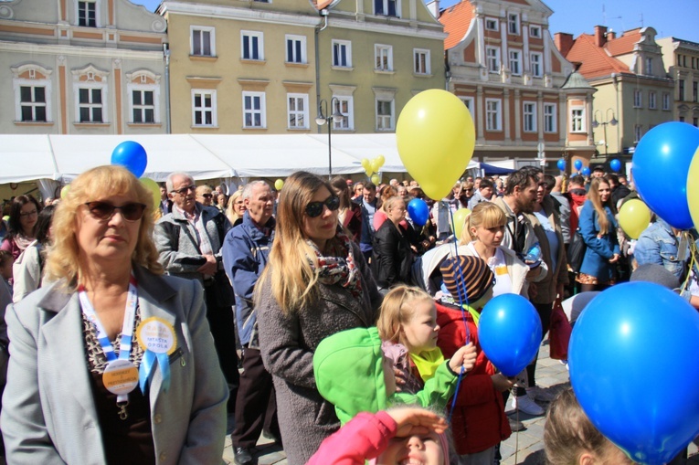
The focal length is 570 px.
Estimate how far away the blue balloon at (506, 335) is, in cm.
272.5
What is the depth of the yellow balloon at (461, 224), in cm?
671.7
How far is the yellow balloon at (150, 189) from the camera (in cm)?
526.4
